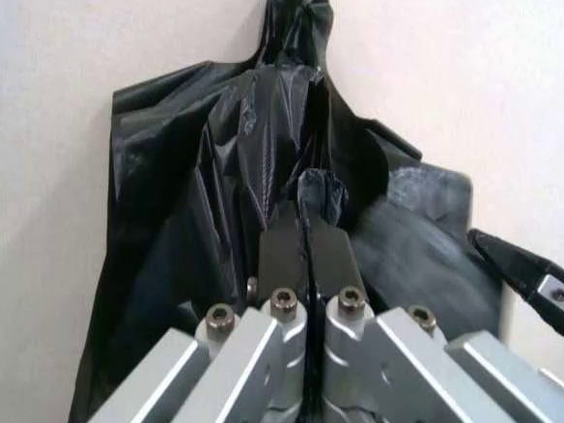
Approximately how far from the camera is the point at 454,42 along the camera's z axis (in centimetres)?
43.4

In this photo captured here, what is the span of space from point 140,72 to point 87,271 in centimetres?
14.4

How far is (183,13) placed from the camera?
0.27 metres

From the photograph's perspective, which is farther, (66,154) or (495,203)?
(495,203)

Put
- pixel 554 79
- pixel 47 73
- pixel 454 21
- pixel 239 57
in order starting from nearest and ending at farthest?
pixel 47 73
pixel 239 57
pixel 454 21
pixel 554 79

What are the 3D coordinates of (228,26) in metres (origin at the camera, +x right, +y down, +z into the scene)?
(-0.050, -0.127, 0.287)

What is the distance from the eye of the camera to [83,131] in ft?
0.82

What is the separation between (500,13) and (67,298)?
0.61m

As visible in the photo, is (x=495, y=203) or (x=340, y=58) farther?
(x=495, y=203)

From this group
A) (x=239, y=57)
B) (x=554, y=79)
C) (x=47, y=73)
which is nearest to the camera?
(x=47, y=73)

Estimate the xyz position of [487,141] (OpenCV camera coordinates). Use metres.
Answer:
(0.335, -0.086, 0.526)

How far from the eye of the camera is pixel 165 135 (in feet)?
0.65

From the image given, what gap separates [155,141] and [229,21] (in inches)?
5.33

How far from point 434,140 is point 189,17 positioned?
0.36m

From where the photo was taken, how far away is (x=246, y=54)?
304 millimetres

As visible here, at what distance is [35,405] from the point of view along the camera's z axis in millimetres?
282

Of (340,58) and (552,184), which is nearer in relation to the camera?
(340,58)

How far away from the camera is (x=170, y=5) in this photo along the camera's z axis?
10.20 inches

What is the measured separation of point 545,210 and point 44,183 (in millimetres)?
848

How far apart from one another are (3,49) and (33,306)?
158 mm

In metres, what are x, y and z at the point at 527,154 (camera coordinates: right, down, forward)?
(0.453, -0.079, 0.595)

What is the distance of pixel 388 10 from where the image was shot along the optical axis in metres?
0.37

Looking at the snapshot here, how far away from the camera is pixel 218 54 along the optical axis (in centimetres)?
29.0
